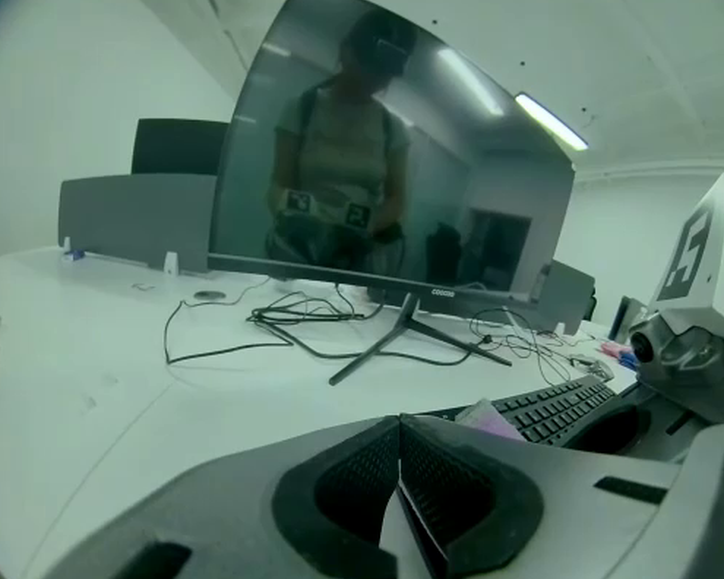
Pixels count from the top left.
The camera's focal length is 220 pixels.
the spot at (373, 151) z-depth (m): 0.233
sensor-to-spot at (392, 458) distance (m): 0.086
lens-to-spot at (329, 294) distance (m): 0.571
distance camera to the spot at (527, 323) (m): 0.581
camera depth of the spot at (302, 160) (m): 0.215
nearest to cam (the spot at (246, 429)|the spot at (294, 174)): spot at (246, 429)
